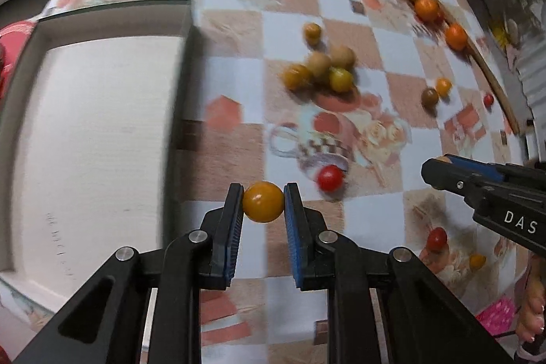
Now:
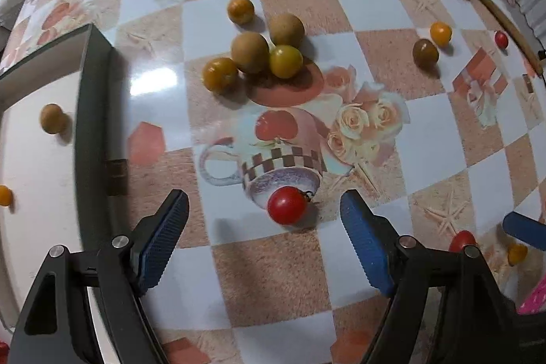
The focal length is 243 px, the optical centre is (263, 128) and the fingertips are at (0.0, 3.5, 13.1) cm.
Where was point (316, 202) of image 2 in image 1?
[346, 182]
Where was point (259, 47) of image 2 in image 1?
[326, 66]
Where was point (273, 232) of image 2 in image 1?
[313, 198]
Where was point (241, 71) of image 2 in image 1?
[310, 78]
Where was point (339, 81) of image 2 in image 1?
[371, 103]
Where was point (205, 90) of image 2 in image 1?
[278, 84]
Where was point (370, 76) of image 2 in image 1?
[390, 105]
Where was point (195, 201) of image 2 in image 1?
[259, 165]
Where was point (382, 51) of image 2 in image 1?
[400, 90]
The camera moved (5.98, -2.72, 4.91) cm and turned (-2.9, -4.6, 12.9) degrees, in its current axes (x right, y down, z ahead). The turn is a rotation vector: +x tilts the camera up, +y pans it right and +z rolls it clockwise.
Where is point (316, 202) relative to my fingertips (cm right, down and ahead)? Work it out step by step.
Same point in image 1: (346, 182)
Lens distortion: too large to triangulate
Estimated depth ≈ 13.9 cm
Right of the camera ≈ 3.2 cm
Down from the camera ≈ 4.5 cm
Offset = (right, down, depth) - fingertips = (3.2, 4.5, 13.9) - (0.0, 3.5, 13.1) = (3.2, 1.0, 0.8) cm
If I closed now, would that point be between the fingertips? maybe
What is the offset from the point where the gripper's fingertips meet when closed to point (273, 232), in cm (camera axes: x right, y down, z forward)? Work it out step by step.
Same point in image 1: (313, 198)
Lens distortion: small
With the camera's turn undone = (313, 198) rotated by (2.9, 4.6, -12.9) degrees = (346, 171)
Disparity in x = 346 - 273 = 73 px
Pixels from centre = 346 - 263 = 83 px
Depth = (focal length * move right - pixels from centre * move ahead) / disparity = (243 * 5.98 - 83 * 4.91) / 73 = (1453.14 - 407.53) / 73 = 1045.61 / 73 = 14.3 cm
Right of the camera ≈ 0.6 cm
Down from the camera ≈ 6.5 cm
Offset = (right, down, depth) - fingertips = (0.6, 6.5, 14.3) - (0.0, 3.5, 13.1) = (0.6, 3.0, 1.2) cm
If I closed now, would that point be between the fingertips? no
